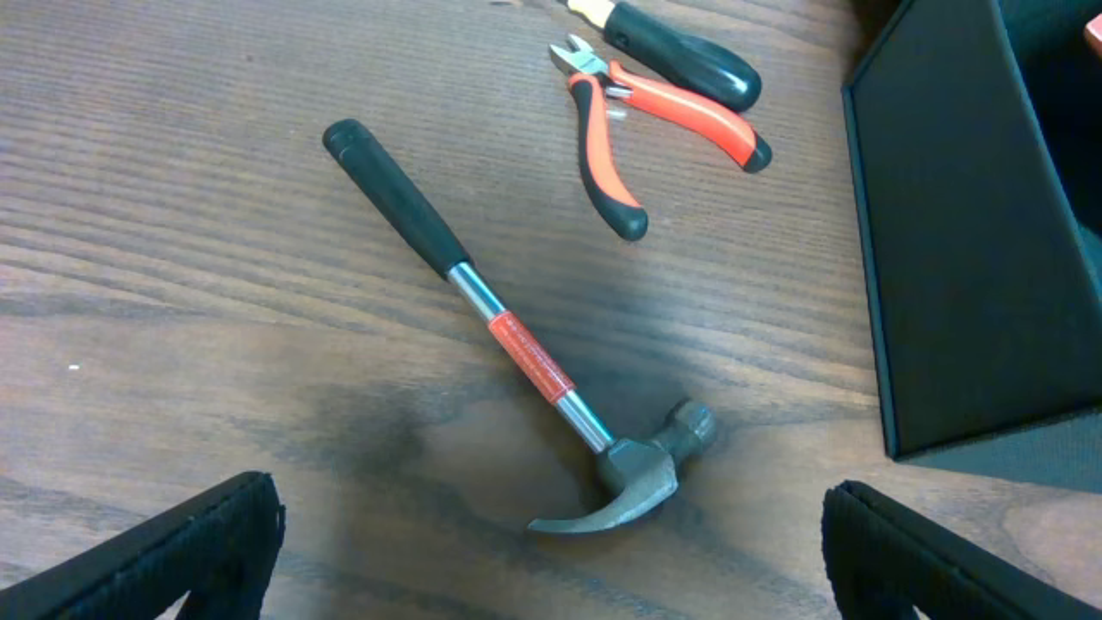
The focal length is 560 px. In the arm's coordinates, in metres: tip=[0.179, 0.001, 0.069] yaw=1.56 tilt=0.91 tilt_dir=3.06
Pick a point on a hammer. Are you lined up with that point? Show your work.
Hammer: at (637, 464)
Where the gripper would land if lowered vertically: (527, 540)
Gap right in the picture ≈ 0.031 m
Gap up in the picture ≈ 0.020 m
Picture right, in the arm's axes = (cos(yaw), sin(yaw)) = (cos(1.56), sin(1.56)) = (0.011, 1.000)
Picture up, in the arm's axes = (-sin(yaw), cos(yaw)) = (-1.000, 0.011)
Move = gap right × picture right + gap up × picture up = 0.031 × (0.011, 1.000) + 0.020 × (-1.000, 0.011) = (-0.020, 0.031) m
New position = tip + move = (0.179, 0.001) + (-0.020, 0.031) = (0.159, 0.032) m
Length of the move = √((-0.020)² + 0.031²) = 0.037 m
Lined up (within 0.02 m)? 0.037 ≥ 0.02, so no
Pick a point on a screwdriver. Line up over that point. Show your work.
Screwdriver: at (686, 59)
Where the gripper would land if lowered vertically: (527, 540)
Gap right in the picture ≈ 0.063 m
Gap up in the picture ≈ 0.195 m
Picture right, in the arm's axes = (cos(yaw), sin(yaw)) = (cos(1.56), sin(1.56)) = (0.011, 1.000)
Picture up, in the arm's axes = (-sin(yaw), cos(yaw)) = (-1.000, 0.011)
Move = gap right × picture right + gap up × picture up = 0.063 × (0.011, 1.000) + 0.195 × (-1.000, 0.011) = (-0.194, 0.065) m
New position = tip + move = (0.179, 0.001) + (-0.194, 0.065) = (-0.015, 0.066) m
Length of the move = √((-0.194)² + 0.065²) = 0.205 m
Lined up before the move (within 0.02 m)? 0.205 ≥ 0.02, so no
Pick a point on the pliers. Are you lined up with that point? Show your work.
Pliers: at (598, 78)
Where the gripper would land if lowered vertically: (527, 540)
Gap right in the picture ≈ 0.024 m
Gap up in the picture ≈ 0.185 m
Picture right, in the arm's axes = (cos(yaw), sin(yaw)) = (cos(1.56), sin(1.56)) = (0.011, 1.000)
Picture up, in the arm's axes = (-sin(yaw), cos(yaw)) = (-1.000, 0.011)
Move = gap right × picture right + gap up × picture up = 0.024 × (0.011, 1.000) + 0.185 × (-1.000, 0.011) = (-0.185, 0.026) m
New position = tip + move = (0.179, 0.001) + (-0.185, 0.026) = (-0.006, 0.027) m
Length of the move = √((-0.185)² + 0.026²) = 0.187 m
Lined up (within 0.02 m)? 0.187 ≥ 0.02, so no
